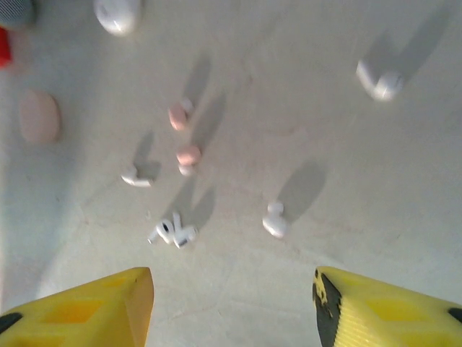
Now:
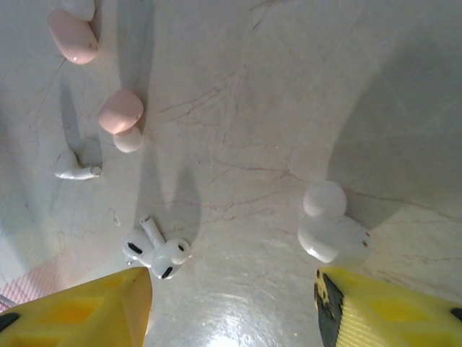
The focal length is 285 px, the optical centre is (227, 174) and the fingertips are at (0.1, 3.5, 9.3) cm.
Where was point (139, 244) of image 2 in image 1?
[168, 226]
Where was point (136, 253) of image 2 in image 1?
[165, 230]
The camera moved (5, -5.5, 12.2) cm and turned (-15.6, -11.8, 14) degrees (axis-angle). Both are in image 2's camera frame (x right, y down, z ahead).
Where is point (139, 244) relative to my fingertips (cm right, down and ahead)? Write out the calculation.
Match in image 1: (168, 226)
Lens distortion: small
Corrected for the turn = (168, 226) rotated by (15.6, 11.8, -14) degrees = (232, 153)
Shift in x = 232 - 139 = 93 px
Pixels from centre = 232 - 227 = 5 px
Depth = (focal length * move right - pixels from centre * move ahead) / shift = (285 * 5 - 5 * 12.2) / 93 = (1425 - 61) / 93 = 1364 / 93 = 14.7 cm
Right of the camera = (x - centre x) * depth / focal length = (139 - 227) * 14.7 / 285 = -4.5 cm
Down from the camera = (y - centre y) * depth / focal length = (244 - 174) * 14.7 / 285 = 3.6 cm
Offset = (right, down, depth) - fingertips = (-4.5, 3.6, 14.7) - (0.1, 3.5, 9.3) = (-4.6, 0.1, 5.4) cm
Between the fingers? no
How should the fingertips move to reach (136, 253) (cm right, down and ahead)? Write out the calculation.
Match in image 1: (165, 230)
Lens distortion: small
Corrected for the turn = (165, 230) rotated by (15.6, 11.8, -14) degrees = (230, 158)
Shift in y = 158 - 253 = -95 px
Pixels from centre = 158 - 174 = -16 px
Depth = (focal length * move down - pixels from centre * move ahead) / shift = (285 * (-5.5) - (-16) * 12.2) / (-95) = (-1567.5 - (-195.2)) / (-95) = -1372.3 / (-95) = 14.4 cm
Right of the camera = (x - centre x) * depth / focal length = (136 - 227) * 14.4 / 285 = -4.6 cm
Down from the camera = (y - centre y) * depth / focal length = (253 - 174) * 14.4 / 285 = 4.0 cm
Offset = (right, down, depth) - fingertips = (-4.6, 4.0, 14.4) - (0.1, 3.5, 9.3) = (-4.7, 0.5, 5.1) cm
Between the fingers? no
